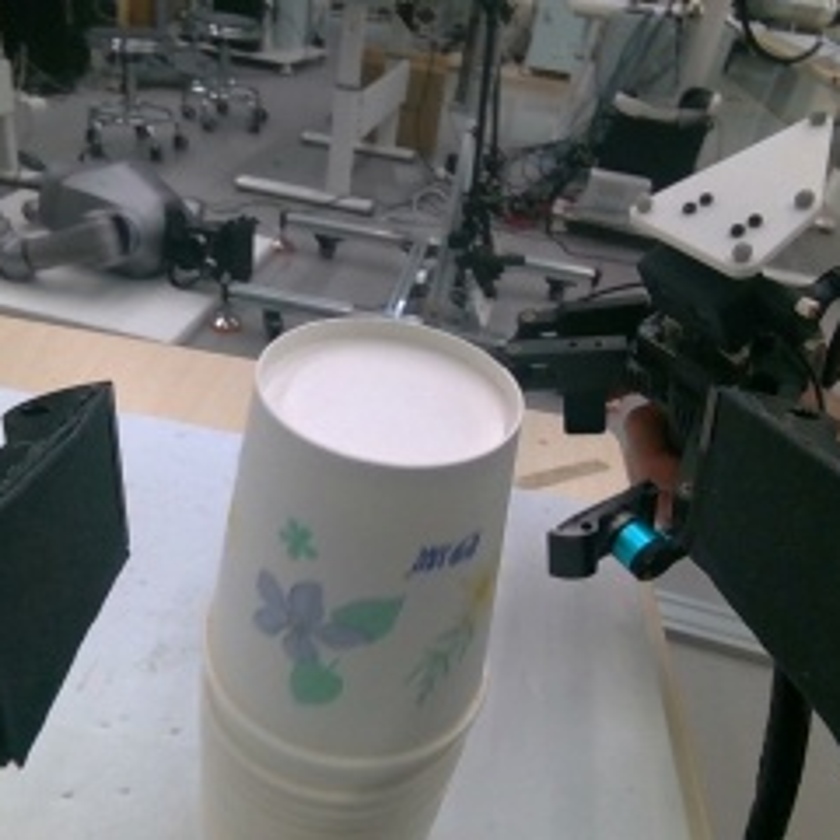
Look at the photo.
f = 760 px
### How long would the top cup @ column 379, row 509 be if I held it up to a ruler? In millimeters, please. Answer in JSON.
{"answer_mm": 101}

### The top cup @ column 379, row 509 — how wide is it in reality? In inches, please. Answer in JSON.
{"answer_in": 2.2}

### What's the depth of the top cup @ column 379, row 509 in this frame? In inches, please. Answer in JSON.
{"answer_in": 5.3}

